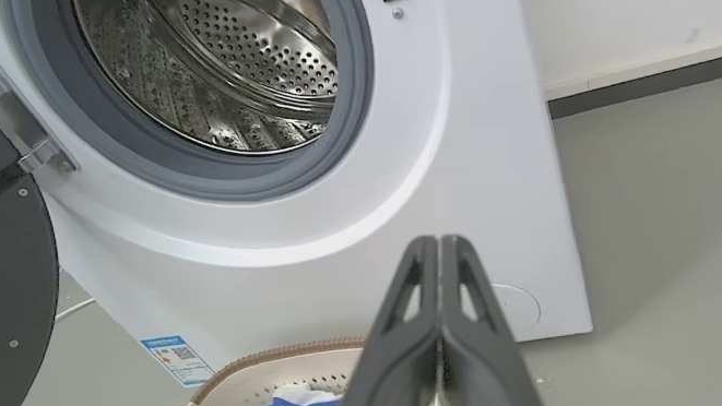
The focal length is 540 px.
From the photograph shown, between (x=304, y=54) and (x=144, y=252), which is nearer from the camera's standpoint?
(x=144, y=252)

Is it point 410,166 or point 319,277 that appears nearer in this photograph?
point 410,166

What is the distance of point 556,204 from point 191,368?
22.78 inches

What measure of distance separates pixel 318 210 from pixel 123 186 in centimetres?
22.1

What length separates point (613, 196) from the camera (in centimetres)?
85.0

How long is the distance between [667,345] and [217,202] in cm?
55.6

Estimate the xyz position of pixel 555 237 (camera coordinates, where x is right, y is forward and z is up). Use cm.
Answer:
(20.4, 55.1, -3.6)

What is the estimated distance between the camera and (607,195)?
0.854m

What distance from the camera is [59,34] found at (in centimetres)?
57.8

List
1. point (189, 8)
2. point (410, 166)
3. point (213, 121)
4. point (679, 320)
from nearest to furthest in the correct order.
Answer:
point (410, 166) → point (679, 320) → point (213, 121) → point (189, 8)

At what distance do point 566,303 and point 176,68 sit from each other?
0.691 meters

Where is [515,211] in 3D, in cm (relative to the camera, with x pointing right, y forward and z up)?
(15.5, 53.8, -0.8)

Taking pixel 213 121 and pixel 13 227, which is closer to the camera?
pixel 13 227

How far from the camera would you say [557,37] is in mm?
1006

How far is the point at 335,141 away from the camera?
546 millimetres

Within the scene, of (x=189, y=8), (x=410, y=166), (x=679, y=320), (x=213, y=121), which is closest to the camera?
(x=410, y=166)

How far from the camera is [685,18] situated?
3.048 ft

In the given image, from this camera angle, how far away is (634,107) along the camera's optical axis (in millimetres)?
1025

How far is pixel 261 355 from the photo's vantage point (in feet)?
2.151

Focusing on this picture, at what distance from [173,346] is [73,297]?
2.125ft

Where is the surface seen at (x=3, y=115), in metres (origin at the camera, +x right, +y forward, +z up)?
(-0.354, 0.582, 0.087)

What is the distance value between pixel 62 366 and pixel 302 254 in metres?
0.740

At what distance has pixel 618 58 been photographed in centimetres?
99.8
